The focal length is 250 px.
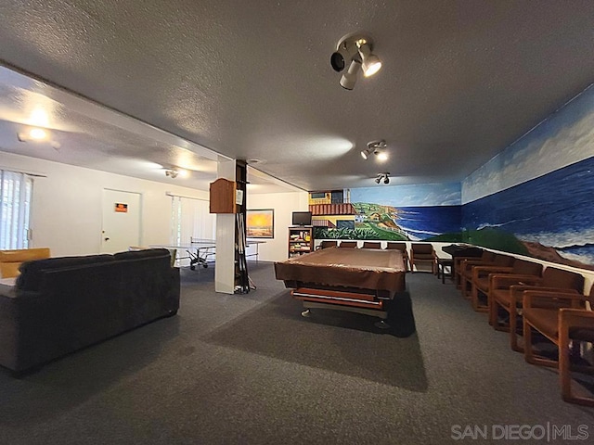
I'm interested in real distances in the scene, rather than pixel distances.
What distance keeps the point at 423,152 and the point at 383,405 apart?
12.6 ft

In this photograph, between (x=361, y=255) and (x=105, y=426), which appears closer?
(x=105, y=426)

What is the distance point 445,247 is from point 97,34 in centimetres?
715

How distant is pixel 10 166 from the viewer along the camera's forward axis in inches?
181

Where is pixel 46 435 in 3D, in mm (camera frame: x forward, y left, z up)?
(1506, 1491, -1270)

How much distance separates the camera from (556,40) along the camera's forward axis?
5.61 ft

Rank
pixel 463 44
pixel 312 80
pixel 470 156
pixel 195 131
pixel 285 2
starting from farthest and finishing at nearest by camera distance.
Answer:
pixel 470 156 → pixel 195 131 → pixel 312 80 → pixel 463 44 → pixel 285 2

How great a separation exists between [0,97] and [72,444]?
331 centimetres

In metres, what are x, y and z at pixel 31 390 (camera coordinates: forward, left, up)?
(1.92, 2.02, -1.28)

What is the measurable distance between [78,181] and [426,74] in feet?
22.6

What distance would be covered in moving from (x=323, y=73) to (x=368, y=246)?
5966mm

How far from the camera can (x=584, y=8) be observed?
4.78 ft

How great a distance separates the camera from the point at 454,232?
6.94 meters

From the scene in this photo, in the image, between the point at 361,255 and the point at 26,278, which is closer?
the point at 26,278

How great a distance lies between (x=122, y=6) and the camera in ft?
4.84

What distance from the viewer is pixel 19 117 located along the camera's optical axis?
3084 millimetres

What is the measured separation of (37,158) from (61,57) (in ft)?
14.3

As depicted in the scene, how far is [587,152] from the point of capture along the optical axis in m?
2.40

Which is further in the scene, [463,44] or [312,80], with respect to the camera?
[312,80]

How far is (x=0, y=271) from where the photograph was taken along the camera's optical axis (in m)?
3.60

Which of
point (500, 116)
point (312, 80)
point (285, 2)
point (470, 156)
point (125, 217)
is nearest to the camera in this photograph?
point (285, 2)

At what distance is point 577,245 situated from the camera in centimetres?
253

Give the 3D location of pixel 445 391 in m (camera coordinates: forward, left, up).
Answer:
(1.94, -1.14, -1.30)
